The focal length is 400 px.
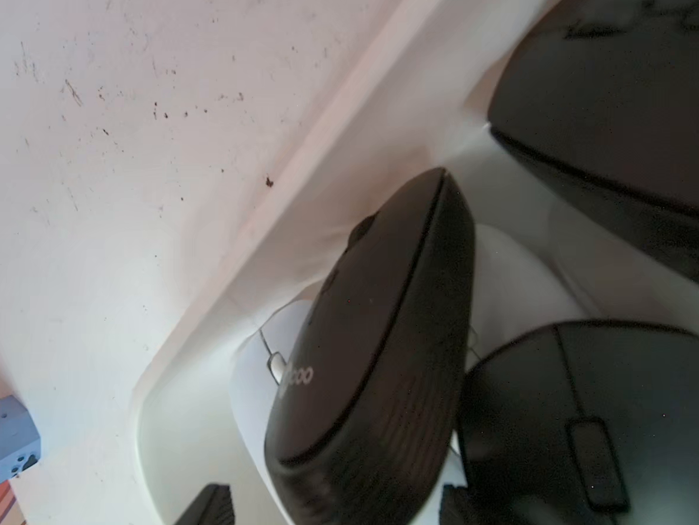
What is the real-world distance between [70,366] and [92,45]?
0.654ft

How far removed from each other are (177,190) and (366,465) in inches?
6.44

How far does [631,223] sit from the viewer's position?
0.257 ft

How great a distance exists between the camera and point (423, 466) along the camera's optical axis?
0.077 meters

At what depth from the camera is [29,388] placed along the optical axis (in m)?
0.306

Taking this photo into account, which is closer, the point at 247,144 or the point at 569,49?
the point at 569,49

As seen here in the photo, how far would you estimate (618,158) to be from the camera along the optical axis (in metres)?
0.077

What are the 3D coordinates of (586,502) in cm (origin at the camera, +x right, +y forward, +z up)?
(4.7, 7.8, -4.5)

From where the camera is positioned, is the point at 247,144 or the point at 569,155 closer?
the point at 569,155

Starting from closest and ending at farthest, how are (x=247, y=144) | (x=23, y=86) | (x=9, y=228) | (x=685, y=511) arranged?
(x=685, y=511) → (x=247, y=144) → (x=23, y=86) → (x=9, y=228)

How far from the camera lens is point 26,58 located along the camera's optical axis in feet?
0.729

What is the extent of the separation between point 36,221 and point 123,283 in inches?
3.38

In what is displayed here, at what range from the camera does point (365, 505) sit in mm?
74

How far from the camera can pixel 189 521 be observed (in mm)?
77

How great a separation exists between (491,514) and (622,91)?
87mm

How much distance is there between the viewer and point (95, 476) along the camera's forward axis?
0.289 m

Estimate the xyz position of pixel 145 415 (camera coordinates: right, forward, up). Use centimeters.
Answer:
(-7.4, 13.7, -5.2)

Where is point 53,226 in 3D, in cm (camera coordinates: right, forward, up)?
(-18.8, 24.4, 2.1)

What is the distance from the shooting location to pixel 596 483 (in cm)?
7.8

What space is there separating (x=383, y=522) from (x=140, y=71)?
0.669 ft

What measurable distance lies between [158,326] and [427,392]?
0.188m

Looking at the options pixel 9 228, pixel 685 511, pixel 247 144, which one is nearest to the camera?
pixel 685 511

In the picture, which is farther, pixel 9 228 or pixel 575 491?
pixel 9 228
